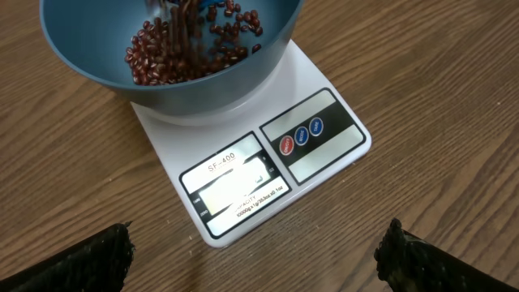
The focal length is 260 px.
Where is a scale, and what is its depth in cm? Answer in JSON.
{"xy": [247, 154], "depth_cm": 20.4}
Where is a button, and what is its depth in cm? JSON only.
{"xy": [287, 141], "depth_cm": 20.7}
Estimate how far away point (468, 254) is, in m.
0.188
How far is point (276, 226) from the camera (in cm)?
20.3
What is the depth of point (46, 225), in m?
0.212
